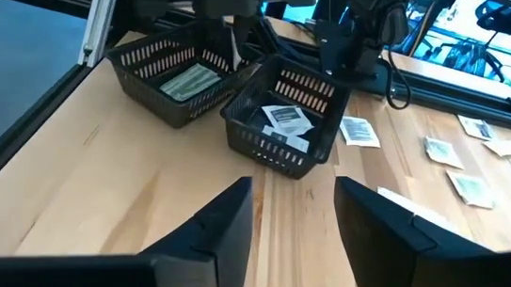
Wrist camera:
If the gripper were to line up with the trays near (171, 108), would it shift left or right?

left

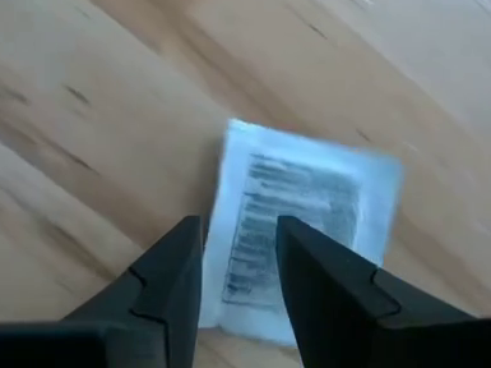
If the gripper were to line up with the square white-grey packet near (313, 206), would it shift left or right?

right

